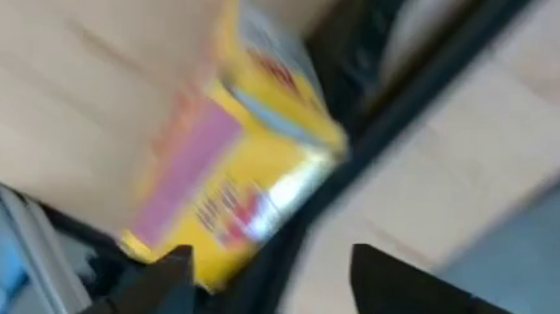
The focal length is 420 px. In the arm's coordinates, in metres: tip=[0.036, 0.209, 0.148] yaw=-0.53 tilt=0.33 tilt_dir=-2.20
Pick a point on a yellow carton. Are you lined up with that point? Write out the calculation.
Yellow carton: at (229, 174)
Where the gripper would land: (269, 197)
Offset right in the image: about -0.012 m
Offset up in the image: about 0.008 m
Image right, in the arm's axes = (cos(yaw), sin(yaw)) = (cos(-0.53), sin(-0.53)) = (0.863, -0.506)
Image up, in the arm's axes = (-sin(yaw), cos(yaw)) = (0.506, 0.863)
Move = offset right * image right + offset up * image up = -0.012 * (0.863, -0.506) + 0.008 * (0.506, 0.863) = (-0.006, 0.013) m
Goal = tip + move = (0.036, 0.209) + (-0.006, 0.013) = (0.030, 0.222) m
Distance to move = sqrt((-0.006)^2 + 0.013^2) = 0.014 m
Lined up (within 0.02 m)? 0.014 < 0.02, so yes
